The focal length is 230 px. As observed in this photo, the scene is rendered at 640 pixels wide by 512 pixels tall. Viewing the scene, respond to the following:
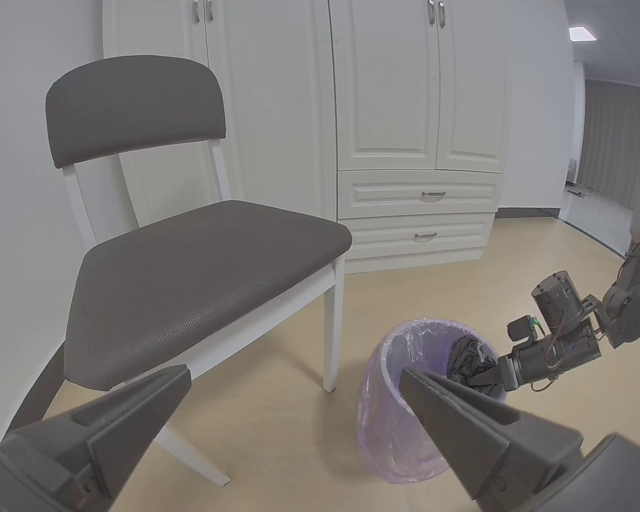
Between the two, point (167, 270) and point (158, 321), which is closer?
point (158, 321)

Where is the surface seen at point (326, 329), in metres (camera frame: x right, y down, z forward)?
(0.014, 0.147, 0.456)

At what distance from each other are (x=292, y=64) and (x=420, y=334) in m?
0.826

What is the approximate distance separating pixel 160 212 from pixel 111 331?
0.763m

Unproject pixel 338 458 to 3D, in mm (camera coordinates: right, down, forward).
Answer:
(51, 430, 399)

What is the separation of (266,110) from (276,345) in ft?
2.466

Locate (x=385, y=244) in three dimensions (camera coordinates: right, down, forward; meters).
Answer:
(0.275, -0.049, 0.975)

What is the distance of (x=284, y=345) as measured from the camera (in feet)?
2.249

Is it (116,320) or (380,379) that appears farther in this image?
(380,379)

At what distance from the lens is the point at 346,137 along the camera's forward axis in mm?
746

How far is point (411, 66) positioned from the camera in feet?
2.127

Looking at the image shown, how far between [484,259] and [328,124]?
103.8 centimetres

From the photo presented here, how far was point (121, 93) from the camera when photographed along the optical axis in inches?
11.40

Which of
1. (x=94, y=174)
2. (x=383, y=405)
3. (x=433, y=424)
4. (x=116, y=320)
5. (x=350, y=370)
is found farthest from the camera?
(x=94, y=174)

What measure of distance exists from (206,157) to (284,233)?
1.901 feet

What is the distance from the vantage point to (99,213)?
723 mm

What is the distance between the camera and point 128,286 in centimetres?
21.6

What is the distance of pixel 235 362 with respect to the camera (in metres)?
0.623

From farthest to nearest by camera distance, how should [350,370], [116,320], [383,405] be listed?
[350,370], [383,405], [116,320]

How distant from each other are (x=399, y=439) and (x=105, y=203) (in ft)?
4.190

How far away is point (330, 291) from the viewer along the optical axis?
39.6cm

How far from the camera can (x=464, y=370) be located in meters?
0.334

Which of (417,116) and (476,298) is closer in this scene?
(417,116)
